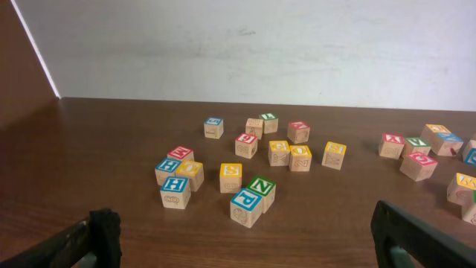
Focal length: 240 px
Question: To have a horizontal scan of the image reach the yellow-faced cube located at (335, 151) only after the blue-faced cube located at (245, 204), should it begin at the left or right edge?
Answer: left

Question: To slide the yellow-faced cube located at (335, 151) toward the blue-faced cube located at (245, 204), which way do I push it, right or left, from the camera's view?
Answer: left

